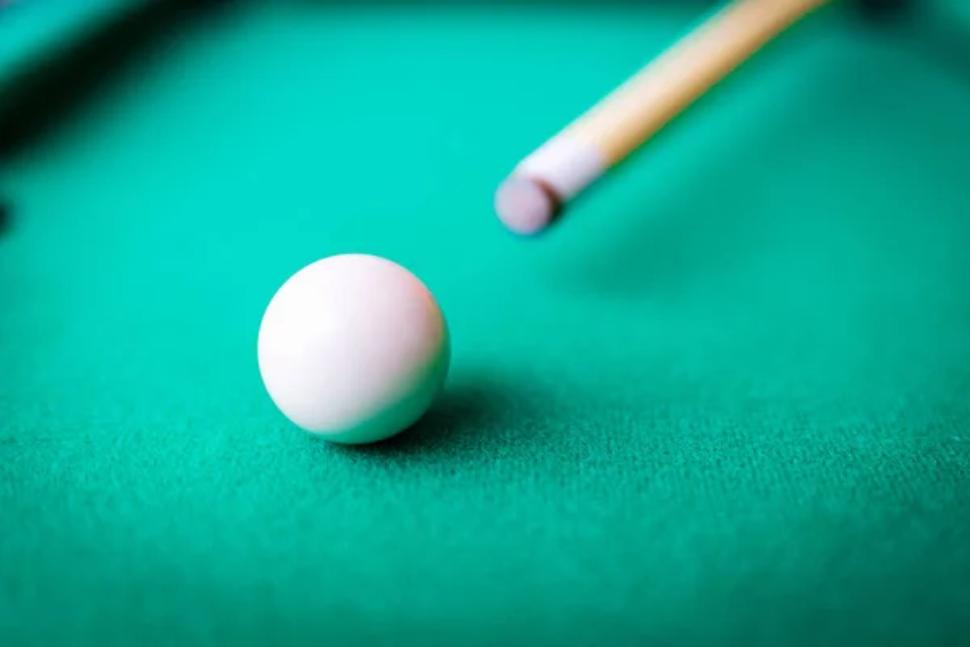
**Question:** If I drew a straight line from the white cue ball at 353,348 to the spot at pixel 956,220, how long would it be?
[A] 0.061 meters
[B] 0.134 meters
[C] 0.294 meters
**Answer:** [C]

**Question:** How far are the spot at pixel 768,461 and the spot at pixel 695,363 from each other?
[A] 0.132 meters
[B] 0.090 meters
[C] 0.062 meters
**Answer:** [C]

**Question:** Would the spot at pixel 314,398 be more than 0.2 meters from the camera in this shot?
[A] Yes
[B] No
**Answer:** [A]

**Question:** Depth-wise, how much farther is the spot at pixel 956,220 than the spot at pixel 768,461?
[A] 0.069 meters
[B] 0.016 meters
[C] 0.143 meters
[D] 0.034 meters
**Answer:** [C]

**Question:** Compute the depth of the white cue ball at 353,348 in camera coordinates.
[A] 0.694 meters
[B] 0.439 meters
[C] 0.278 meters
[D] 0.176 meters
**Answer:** [B]

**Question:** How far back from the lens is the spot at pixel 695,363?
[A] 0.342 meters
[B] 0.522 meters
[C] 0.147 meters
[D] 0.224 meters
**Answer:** [B]

